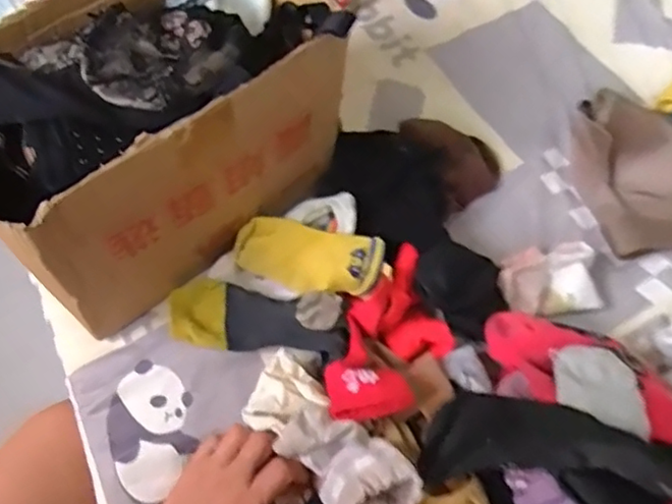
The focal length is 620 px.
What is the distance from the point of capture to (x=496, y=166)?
70.6 centimetres

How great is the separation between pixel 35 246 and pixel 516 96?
0.566 meters

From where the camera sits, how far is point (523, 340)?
1.777 feet

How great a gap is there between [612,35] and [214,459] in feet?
2.217

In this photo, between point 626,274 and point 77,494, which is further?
point 626,274

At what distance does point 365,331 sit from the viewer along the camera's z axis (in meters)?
0.551

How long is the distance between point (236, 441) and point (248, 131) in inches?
10.01

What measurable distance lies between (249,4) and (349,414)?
1.207 feet

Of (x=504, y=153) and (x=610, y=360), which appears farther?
(x=504, y=153)

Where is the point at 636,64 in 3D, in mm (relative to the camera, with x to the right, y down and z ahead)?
(347, -222, 787)

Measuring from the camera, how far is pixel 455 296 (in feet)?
1.833

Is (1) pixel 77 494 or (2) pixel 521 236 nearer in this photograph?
(1) pixel 77 494

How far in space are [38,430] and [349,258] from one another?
0.328 m

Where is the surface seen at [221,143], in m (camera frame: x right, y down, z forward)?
(-0.090, -0.085, 0.471)

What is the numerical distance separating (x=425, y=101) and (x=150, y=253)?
1.298 ft

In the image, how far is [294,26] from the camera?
0.523 m

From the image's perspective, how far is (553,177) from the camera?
2.301 feet

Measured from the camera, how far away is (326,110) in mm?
554

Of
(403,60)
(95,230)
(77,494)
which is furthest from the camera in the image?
(403,60)

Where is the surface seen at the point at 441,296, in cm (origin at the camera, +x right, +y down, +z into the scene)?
(8.8, 3.8, 56.1)

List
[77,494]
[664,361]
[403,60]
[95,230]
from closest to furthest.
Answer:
[95,230] < [77,494] < [664,361] < [403,60]

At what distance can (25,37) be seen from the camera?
1.569ft

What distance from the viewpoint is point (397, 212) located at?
1.973 ft
